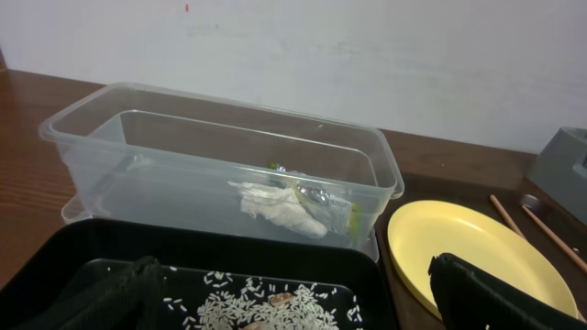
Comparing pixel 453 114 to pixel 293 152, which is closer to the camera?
pixel 293 152

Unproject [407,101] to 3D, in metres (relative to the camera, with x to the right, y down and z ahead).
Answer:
(0.220, -0.127, 0.587)

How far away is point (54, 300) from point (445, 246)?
14.86 inches

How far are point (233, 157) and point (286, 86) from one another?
24.3 centimetres

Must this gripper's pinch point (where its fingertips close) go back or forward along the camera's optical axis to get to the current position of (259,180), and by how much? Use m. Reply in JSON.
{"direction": "forward", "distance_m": 0.158}

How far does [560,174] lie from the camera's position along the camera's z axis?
1.597 ft

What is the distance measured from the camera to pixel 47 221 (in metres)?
0.29

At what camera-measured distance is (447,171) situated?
20.11 inches

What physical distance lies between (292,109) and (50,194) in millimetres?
409

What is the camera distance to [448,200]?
43.1cm

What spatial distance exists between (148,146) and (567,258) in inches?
21.60

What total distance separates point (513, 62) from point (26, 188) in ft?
2.49

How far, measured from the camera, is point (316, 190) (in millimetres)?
256

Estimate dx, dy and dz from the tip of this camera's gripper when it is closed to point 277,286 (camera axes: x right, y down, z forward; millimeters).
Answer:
(-16, 75, 172)

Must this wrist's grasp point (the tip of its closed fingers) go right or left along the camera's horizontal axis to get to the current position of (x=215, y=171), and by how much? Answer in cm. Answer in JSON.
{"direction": "left", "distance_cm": 6.6}

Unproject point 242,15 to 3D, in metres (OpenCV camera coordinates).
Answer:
(-0.093, -0.260, 0.512)

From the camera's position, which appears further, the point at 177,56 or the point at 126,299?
the point at 177,56

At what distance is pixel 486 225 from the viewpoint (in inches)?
14.62

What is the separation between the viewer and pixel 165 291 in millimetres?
246

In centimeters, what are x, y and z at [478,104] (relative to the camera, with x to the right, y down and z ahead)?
(36.1, -12.2, 58.7)

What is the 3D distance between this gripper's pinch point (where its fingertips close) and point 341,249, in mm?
179

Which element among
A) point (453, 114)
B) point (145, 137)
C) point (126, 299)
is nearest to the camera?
point (126, 299)

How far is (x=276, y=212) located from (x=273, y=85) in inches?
14.21

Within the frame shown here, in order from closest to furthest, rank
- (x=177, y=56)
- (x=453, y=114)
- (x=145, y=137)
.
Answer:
(x=145, y=137)
(x=177, y=56)
(x=453, y=114)

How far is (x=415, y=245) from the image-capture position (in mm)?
338

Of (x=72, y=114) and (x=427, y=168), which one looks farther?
(x=427, y=168)

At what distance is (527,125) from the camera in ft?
2.00
